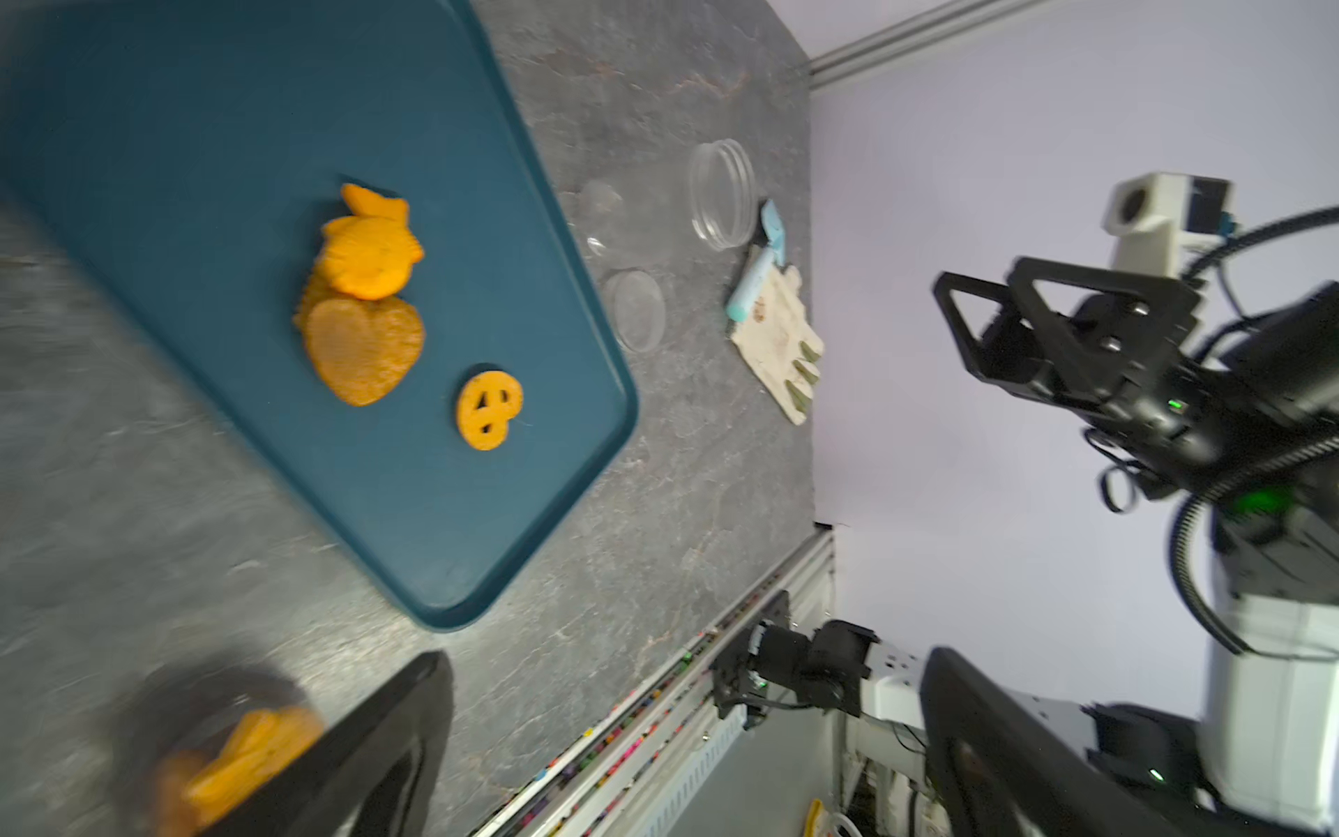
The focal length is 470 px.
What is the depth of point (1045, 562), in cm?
68.1
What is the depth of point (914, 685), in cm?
46.7
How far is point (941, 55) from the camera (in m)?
0.661
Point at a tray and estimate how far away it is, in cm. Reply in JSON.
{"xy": [192, 120], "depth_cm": 18.8}
